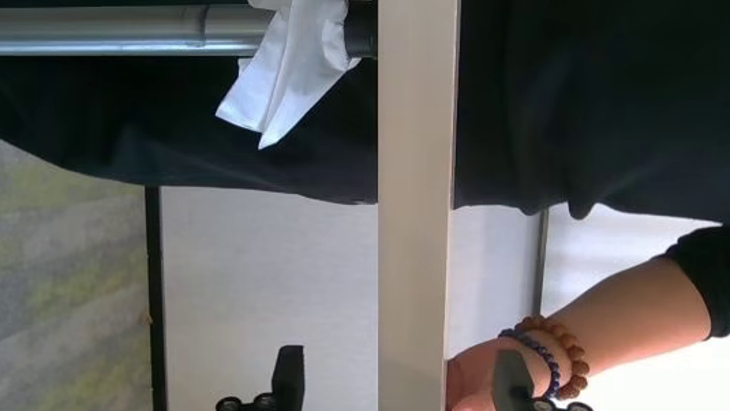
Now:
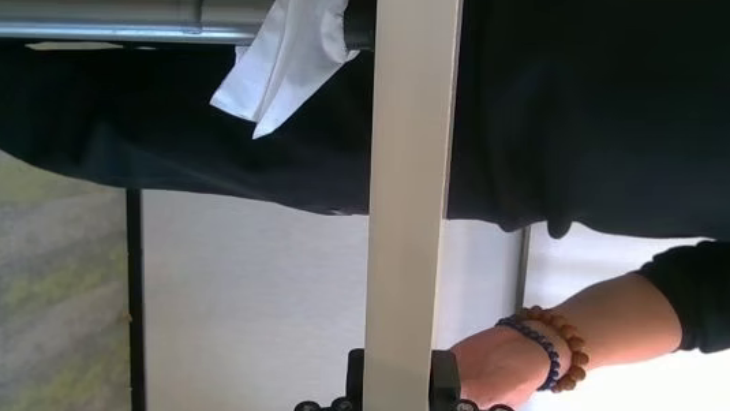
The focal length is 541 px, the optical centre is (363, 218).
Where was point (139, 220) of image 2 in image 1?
[158, 222]
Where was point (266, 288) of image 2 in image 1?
[284, 288]
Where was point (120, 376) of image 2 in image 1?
[142, 376]
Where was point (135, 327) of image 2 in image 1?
[156, 328]
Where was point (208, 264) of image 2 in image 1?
[226, 265]
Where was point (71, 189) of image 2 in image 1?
[92, 192]
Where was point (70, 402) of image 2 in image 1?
[94, 402]
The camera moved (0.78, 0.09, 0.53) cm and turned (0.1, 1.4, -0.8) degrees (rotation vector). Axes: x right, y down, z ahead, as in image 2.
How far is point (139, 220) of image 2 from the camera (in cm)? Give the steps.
Same point in image 1: (158, 222)
Lens distortion: small
With the camera's turn undone = (158, 222) rotated by (-0.1, -1.4, 0.8) degrees = (143, 220)
Shift in x = 143 - 139 = 4 px, too small to triangulate
Depth by eye ~ 136.9 cm
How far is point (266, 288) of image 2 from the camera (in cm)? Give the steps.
Same point in image 1: (284, 288)
Lens distortion: small
With the camera's turn undone = (284, 288) rotated by (-0.1, -1.4, 0.8) degrees = (269, 288)
Shift in x = 269 - 266 = 3 px, too small to triangulate
Depth by eye ~ 134.0 cm
